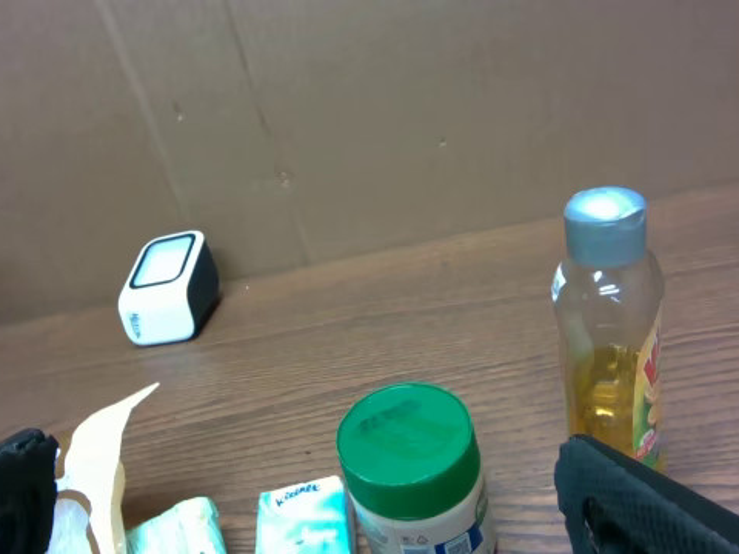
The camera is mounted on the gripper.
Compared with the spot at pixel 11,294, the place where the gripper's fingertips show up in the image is lower.
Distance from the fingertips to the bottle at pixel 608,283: 0.172 m.
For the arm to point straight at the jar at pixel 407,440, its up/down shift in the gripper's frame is 0.095 m down.
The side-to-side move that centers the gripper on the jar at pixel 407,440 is 0.040 m right.
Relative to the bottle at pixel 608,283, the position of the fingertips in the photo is lower.
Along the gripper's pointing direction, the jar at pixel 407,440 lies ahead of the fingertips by 0.107 m.
